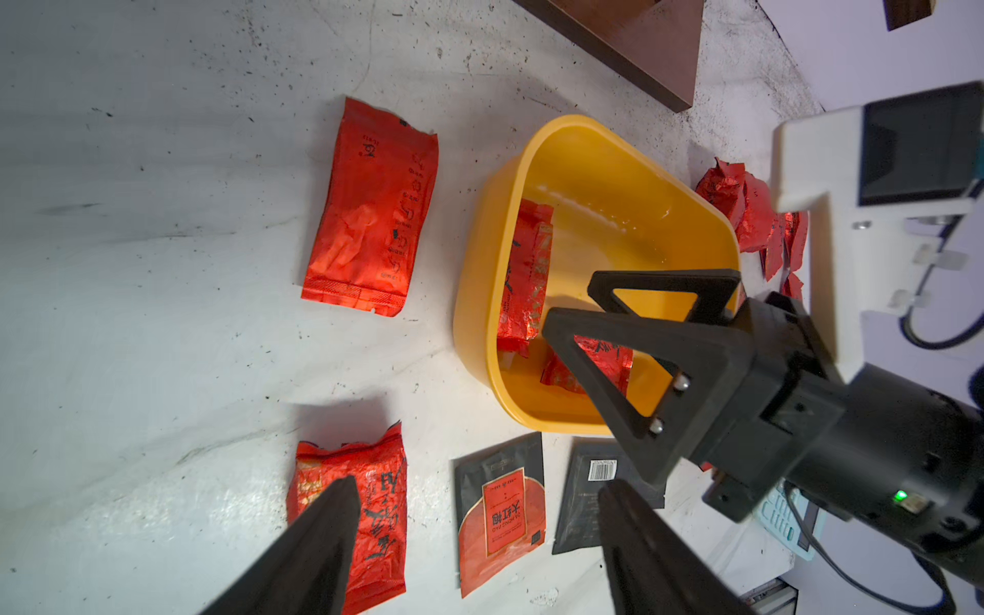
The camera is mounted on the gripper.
In reality, the red pouch seen at [384, 167] is 5.1 cm wide.
